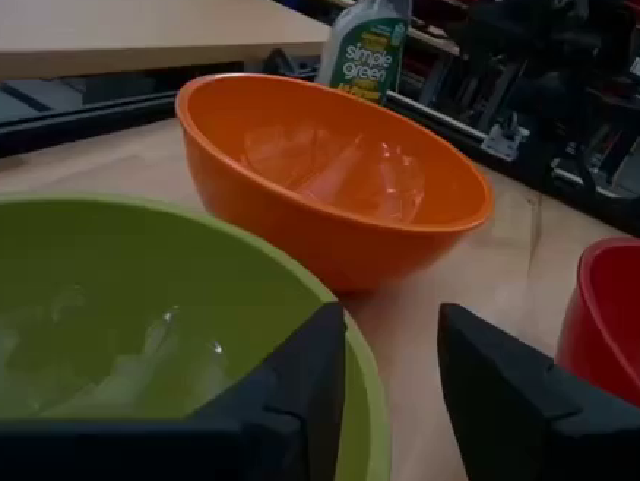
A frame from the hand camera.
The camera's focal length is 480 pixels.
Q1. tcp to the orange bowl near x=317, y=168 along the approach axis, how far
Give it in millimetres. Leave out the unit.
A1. 312

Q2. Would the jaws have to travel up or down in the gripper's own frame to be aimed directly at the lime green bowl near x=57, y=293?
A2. down

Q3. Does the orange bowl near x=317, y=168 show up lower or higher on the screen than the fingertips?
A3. Higher.

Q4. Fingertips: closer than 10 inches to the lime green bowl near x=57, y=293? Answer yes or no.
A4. Yes.

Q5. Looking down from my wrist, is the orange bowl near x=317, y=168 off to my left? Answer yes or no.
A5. Yes.

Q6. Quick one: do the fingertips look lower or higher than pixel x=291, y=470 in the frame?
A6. Higher.

